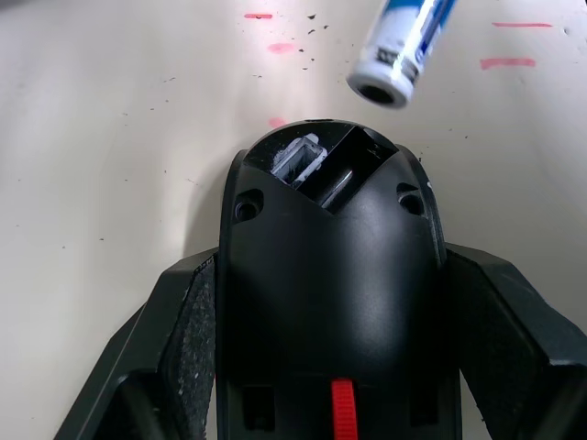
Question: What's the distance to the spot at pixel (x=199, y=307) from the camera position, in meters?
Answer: 0.073 meters

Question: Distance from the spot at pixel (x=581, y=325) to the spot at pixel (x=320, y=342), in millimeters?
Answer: 81 millimeters

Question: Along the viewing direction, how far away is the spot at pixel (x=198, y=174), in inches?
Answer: 4.6 inches

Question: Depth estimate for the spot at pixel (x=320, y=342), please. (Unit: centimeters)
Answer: 7.6 centimeters

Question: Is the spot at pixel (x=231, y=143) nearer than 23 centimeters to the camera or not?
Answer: Yes

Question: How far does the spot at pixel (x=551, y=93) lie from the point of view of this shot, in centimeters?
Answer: 12.7 centimeters

